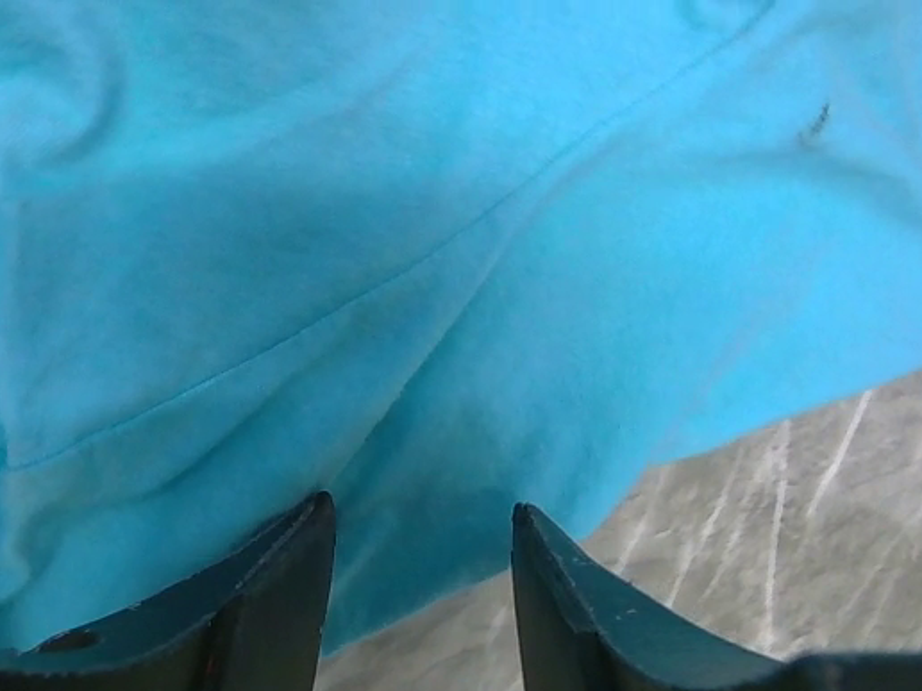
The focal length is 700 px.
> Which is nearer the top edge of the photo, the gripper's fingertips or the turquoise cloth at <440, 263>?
The turquoise cloth at <440, 263>.
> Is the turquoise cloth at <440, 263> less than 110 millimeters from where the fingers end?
Yes.
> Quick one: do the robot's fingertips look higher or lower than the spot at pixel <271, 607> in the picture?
Higher.
